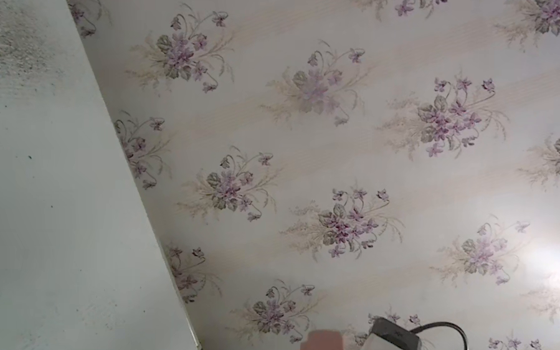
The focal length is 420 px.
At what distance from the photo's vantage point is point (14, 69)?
0.49 metres

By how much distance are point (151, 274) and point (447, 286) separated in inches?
19.65

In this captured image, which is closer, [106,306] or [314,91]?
[106,306]

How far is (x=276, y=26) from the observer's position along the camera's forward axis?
0.68m

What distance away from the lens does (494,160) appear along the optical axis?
67.2cm

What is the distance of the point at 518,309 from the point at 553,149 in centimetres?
27.4

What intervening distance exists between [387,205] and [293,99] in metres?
0.23

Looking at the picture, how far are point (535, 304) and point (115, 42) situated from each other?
824 millimetres

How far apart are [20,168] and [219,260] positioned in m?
0.37

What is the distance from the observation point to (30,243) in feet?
1.42

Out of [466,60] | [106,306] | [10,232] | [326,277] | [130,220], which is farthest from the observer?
[326,277]

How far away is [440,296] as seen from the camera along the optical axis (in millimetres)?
721

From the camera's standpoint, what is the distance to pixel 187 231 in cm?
75.5

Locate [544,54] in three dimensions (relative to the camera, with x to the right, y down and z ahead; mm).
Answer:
(417, -175, 635)

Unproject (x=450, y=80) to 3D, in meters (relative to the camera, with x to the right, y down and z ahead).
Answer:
(0.275, -0.139, 0.660)

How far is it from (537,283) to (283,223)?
0.47 meters

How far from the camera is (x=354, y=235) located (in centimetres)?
72.2

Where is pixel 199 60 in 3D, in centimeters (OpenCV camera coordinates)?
(-12.3, -16.4, 70.3)

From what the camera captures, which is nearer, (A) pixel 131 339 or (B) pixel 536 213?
(A) pixel 131 339

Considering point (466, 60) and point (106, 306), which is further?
point (466, 60)

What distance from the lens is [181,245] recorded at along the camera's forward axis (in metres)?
0.76

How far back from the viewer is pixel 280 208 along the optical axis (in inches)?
28.72

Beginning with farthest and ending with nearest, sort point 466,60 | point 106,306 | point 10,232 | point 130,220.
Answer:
point 466,60 > point 130,220 > point 106,306 > point 10,232
